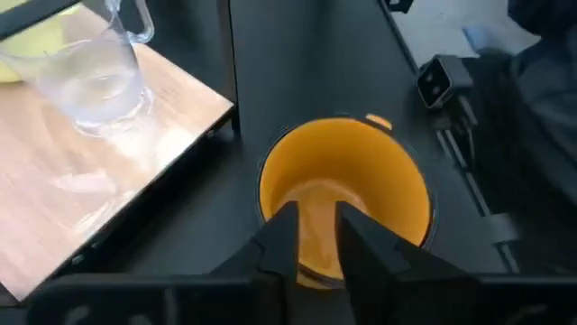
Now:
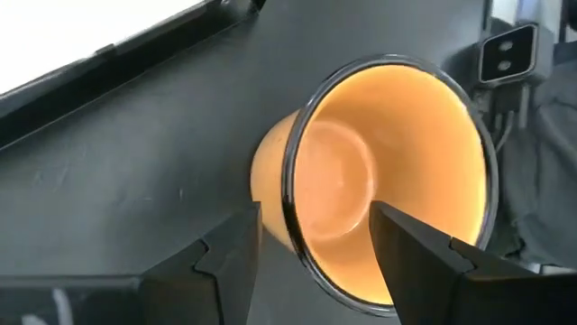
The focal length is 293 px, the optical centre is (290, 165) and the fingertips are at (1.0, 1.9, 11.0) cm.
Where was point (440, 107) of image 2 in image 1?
[364, 138]
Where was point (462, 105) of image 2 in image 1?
[376, 130]
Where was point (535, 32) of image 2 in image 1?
[440, 62]
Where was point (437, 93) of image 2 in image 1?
[353, 129]
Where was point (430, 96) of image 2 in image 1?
[350, 133]
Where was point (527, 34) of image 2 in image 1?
[438, 65]
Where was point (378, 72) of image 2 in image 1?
[297, 134]
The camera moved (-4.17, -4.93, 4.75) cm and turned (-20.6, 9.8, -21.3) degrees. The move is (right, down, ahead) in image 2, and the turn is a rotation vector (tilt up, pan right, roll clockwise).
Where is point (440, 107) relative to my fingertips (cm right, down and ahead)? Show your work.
Same point in image 1: (364, 138)
Lens distortion: small
Corrected for the turn = (364, 138) rotated by (20.6, -9.8, 21.3) degrees = (342, 51)
Parallax in x = 342 − 440 = -98 px
Pixels from centre = 342 − 290 = 52 px
Depth = (focal length × move right − pixels from centre × move ahead) ÷ parallax = (293 × (-4.17) − 52 × 4.75) ÷ (-98) = (-1221.81 − 247) ÷ (-98) = -1468.81 ÷ (-98) = 15.0 cm
Right of the camera = (x − centre x) × depth ÷ focal length = (440 − 290) × 15.0 ÷ 293 = 7.7 cm
Down from the camera = (y − centre y) × depth ÷ focal length = (107 − 165) × 15.0 ÷ 293 = -3.0 cm
From the fingertips = (right, down, depth) − fingertips = (7.7, -3.0, 15.0) − (1.0, 1.9, 11.0) = (6.7, -4.9, 4.0) cm
If I closed now, would that point be between the fingertips? no
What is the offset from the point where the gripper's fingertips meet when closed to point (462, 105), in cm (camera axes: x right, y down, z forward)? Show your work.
Same point in image 1: (376, 130)
Lens distortion: small
Corrected for the turn = (376, 130) rotated by (20.6, -9.8, 21.3) degrees = (357, 48)
Parallax in x = 357 − 462 = -105 px
Pixels from centre = 357 − 290 = 67 px
Depth = (focal length × move right − pixels from centre × move ahead) ÷ parallax = (293 × (-4.17) − 67 × 4.75) ÷ (-105) = (-1221.81 − 318.25) ÷ (-105) = -1540.06 ÷ (-105) = 14.7 cm
Right of the camera = (x − centre x) × depth ÷ focal length = (462 − 290) × 14.7 ÷ 293 = 8.6 cm
Down from the camera = (y − centre y) × depth ÷ focal length = (105 − 165) × 14.7 ÷ 293 = -3.0 cm
From the fingertips = (right, down, depth) − fingertips = (8.6, -3.0, 14.7) − (1.0, 1.9, 11.0) = (7.6, -4.9, 3.7) cm
If I closed now, would that point be between the fingertips? no
